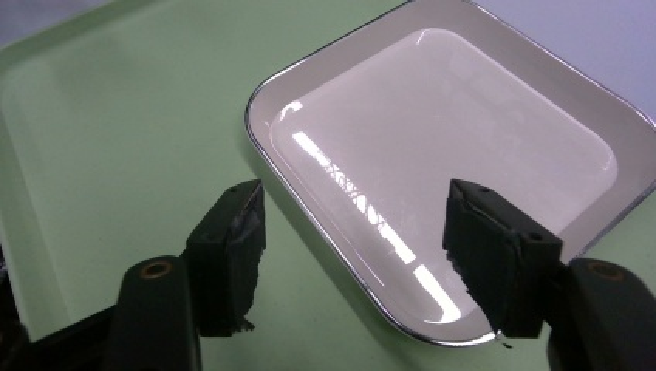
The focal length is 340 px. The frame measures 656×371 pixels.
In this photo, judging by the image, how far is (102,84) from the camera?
0.685 ft

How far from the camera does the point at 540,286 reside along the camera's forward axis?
0.067m

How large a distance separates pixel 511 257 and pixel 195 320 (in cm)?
6.2

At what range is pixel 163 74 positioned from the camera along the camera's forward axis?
210 mm

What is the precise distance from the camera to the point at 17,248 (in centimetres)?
15.3

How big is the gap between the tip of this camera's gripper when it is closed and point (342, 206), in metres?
0.052

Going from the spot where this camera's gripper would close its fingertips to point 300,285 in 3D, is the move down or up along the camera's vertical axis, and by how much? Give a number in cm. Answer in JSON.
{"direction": "down", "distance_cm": 3.8}

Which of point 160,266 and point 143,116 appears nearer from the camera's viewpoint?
point 160,266

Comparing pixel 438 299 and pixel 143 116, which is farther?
pixel 143 116

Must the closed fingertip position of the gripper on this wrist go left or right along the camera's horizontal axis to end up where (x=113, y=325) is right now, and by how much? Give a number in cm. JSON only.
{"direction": "left", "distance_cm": 4.3}

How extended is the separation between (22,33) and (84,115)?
9.4 centimetres

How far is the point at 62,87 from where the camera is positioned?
209 millimetres

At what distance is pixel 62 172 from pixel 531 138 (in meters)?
0.251

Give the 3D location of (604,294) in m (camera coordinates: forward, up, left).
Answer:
(0.056, -0.019, -0.047)

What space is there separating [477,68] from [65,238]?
239mm

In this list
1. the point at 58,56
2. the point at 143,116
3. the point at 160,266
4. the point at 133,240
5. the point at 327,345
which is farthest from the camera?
the point at 58,56

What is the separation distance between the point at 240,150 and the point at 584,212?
172 millimetres

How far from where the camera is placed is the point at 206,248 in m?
0.067

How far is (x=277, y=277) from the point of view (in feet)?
0.497

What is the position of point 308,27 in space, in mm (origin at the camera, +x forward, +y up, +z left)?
(223, 105, 12)

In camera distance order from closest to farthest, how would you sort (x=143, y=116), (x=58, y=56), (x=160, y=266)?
(x=160, y=266)
(x=143, y=116)
(x=58, y=56)

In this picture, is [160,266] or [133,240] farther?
[133,240]

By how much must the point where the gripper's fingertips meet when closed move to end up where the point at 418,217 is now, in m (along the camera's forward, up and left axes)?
(0.047, -0.009, -0.034)

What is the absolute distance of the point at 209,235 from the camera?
70mm

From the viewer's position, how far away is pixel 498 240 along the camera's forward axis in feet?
0.236

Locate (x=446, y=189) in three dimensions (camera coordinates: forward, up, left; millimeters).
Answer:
(165, -2, -58)

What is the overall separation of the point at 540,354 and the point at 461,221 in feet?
0.289
